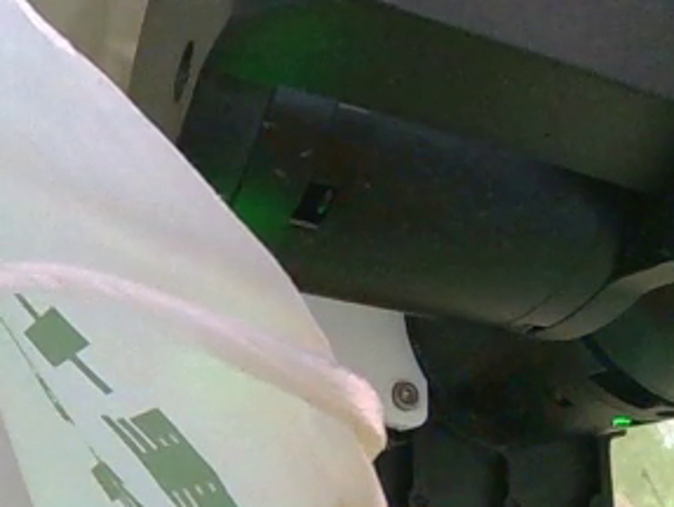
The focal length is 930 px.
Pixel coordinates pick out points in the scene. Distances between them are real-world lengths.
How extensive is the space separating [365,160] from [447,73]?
18 millimetres

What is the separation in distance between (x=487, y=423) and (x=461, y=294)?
0.087m

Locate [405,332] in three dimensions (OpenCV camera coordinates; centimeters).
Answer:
(1.4, 1.6, 19.4)

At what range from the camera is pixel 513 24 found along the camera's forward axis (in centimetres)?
7.2

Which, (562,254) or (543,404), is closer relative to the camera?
(562,254)

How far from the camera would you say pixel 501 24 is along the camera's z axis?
7.2 centimetres

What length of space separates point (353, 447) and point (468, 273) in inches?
1.12

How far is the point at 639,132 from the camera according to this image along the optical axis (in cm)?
8.2

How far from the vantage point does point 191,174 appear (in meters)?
0.088

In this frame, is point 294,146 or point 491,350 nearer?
point 294,146

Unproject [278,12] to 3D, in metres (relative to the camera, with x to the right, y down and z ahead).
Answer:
(-0.005, -0.019, 0.072)

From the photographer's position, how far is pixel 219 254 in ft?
0.301

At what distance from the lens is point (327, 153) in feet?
0.300

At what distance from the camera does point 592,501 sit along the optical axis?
20.8 centimetres

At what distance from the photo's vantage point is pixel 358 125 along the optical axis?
9.0 centimetres

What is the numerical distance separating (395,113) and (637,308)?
7.1cm

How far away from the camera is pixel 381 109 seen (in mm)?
85

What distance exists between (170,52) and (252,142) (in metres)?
0.019

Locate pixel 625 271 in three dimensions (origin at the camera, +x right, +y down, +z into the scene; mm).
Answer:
(34, 2, 109)

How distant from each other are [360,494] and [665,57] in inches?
1.87
